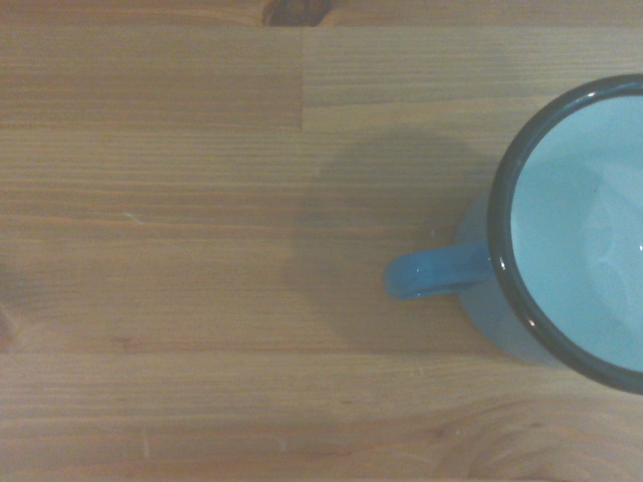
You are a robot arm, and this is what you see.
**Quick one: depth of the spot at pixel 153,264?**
24.8 cm

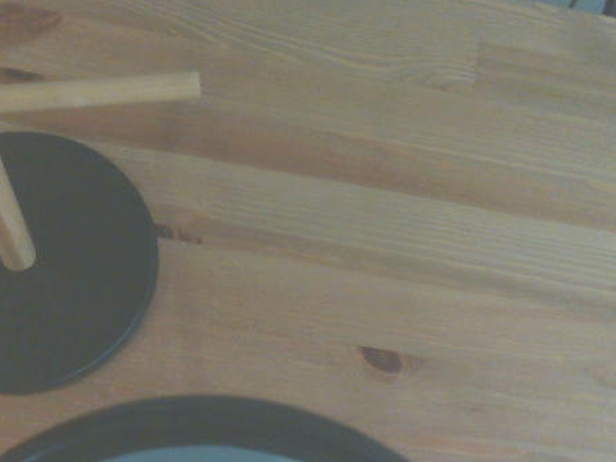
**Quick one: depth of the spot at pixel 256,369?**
49.6 cm

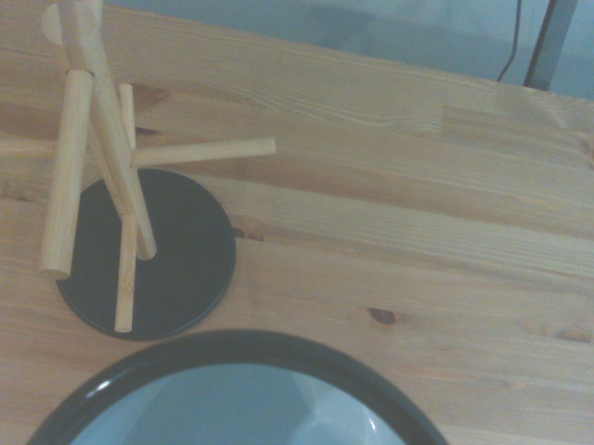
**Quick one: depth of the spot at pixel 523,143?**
60.2 cm

